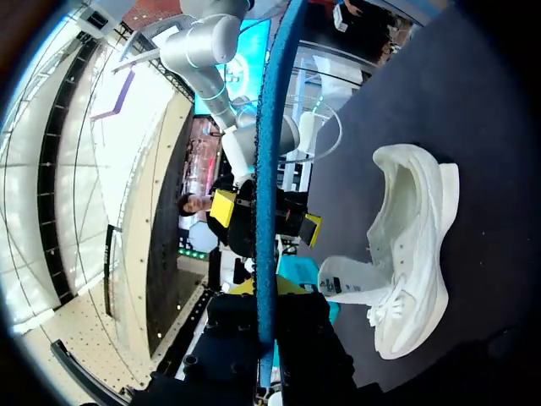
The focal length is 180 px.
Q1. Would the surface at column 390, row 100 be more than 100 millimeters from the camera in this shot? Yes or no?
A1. Yes

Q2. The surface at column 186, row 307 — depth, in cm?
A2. Maybe 616.8 centimeters.

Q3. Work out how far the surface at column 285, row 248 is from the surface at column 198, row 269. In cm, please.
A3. I'd say 572.9 centimeters.

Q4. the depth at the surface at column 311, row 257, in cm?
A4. Its depth is about 75.7 centimeters.

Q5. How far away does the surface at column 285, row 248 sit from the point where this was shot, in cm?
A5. Roughly 215.1 centimeters.

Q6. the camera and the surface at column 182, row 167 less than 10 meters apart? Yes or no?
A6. Yes

